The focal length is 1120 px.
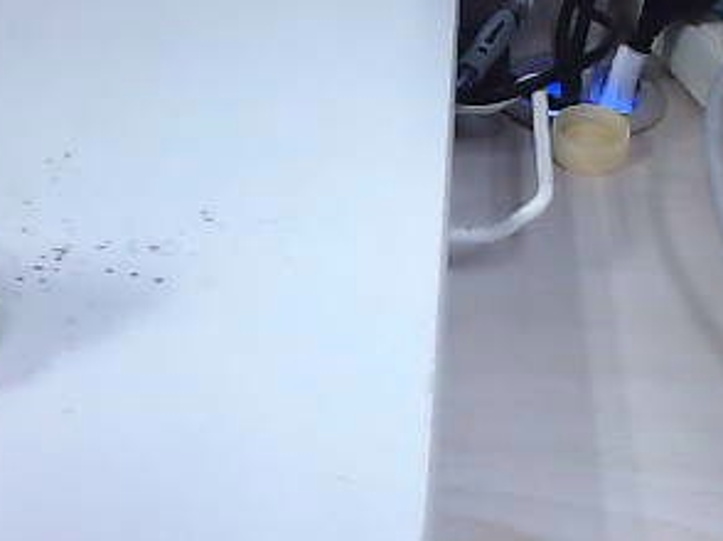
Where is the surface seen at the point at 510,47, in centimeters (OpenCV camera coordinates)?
(5.9, -8.9, 44.1)

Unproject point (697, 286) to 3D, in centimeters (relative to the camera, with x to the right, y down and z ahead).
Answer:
(11.5, 0.6, 37.7)

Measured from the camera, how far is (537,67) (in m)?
0.458

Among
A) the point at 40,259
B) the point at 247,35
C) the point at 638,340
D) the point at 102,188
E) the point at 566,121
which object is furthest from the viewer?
the point at 566,121

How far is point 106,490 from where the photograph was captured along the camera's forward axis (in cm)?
23.5

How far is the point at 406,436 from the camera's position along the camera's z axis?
24.4cm

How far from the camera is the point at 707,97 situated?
45.7 centimetres

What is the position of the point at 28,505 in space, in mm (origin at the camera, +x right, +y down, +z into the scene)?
(-64, 45, 232)

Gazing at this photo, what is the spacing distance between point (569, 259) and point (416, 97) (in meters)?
0.081

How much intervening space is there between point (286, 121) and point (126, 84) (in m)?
0.057

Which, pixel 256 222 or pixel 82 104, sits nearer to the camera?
pixel 256 222

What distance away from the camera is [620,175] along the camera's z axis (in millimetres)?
433

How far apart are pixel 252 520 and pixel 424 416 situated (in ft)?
0.143

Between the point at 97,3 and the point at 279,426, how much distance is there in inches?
9.08

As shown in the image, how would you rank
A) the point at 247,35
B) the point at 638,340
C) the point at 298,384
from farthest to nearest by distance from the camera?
the point at 247,35 > the point at 638,340 > the point at 298,384

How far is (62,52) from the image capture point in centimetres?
38.8

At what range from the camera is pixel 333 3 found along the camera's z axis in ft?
1.383

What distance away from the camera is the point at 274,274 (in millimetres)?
289

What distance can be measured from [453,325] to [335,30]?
0.393 ft

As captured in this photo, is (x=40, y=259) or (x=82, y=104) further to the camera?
(x=82, y=104)

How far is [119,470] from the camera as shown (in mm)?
238

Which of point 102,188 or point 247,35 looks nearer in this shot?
point 102,188

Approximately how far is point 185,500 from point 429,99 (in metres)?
0.174
